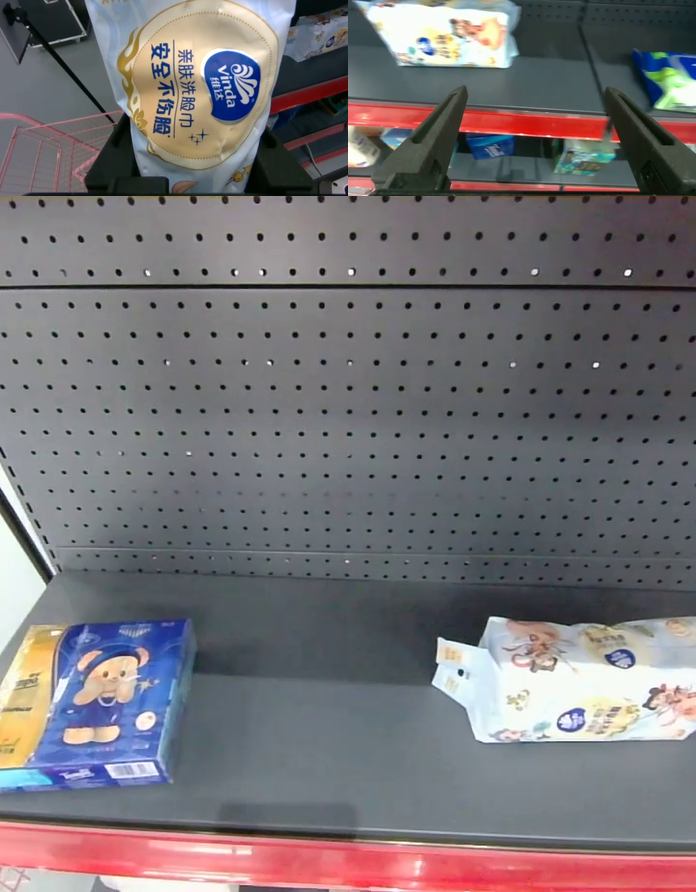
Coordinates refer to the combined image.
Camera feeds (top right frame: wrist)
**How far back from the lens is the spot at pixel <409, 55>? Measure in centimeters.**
30.9cm.

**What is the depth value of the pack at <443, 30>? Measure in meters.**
0.276m.

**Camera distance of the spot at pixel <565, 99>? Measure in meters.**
0.301m.

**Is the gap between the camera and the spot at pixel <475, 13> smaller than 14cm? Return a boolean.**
False

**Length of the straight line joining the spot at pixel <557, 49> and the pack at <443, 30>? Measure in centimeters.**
23.0cm.

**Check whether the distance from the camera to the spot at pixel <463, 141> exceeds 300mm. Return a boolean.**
True

